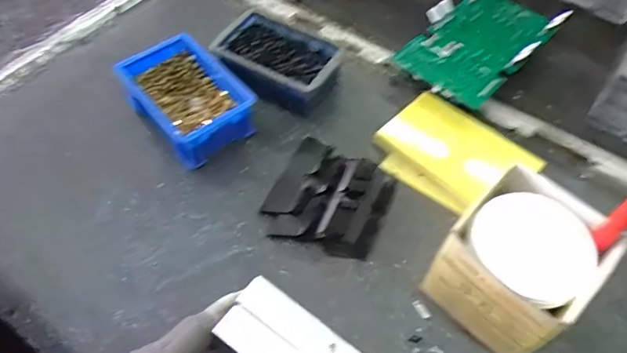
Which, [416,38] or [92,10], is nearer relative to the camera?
[416,38]

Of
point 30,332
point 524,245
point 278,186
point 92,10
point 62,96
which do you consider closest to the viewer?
point 524,245

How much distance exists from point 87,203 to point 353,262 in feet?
0.969

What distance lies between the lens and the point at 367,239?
0.498 m

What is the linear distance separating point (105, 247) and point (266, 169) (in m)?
0.188

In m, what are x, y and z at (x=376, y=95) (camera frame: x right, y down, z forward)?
(0.084, -0.108, 0.645)

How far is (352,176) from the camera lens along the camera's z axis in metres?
0.524

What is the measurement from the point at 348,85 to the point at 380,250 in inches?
10.19

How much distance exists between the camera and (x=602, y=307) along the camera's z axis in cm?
47.0

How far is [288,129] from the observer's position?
584 millimetres

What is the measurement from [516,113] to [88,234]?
53.0 centimetres

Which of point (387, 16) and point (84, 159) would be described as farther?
point (387, 16)

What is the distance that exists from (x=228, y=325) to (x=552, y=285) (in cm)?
25.2

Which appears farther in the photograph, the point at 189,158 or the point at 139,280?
the point at 189,158

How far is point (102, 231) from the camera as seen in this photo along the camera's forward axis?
1.671 ft

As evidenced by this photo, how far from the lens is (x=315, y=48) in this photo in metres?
0.622

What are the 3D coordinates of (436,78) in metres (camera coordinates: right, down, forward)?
(0.153, -0.121, 0.603)

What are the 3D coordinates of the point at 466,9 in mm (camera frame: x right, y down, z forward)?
(214, -233, 678)

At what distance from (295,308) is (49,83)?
18.89 inches

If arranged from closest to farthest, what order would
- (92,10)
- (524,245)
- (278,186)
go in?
(524,245) → (278,186) → (92,10)

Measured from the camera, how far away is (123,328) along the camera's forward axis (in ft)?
1.452

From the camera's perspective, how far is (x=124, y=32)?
2.329ft

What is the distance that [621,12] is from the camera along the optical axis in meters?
0.735
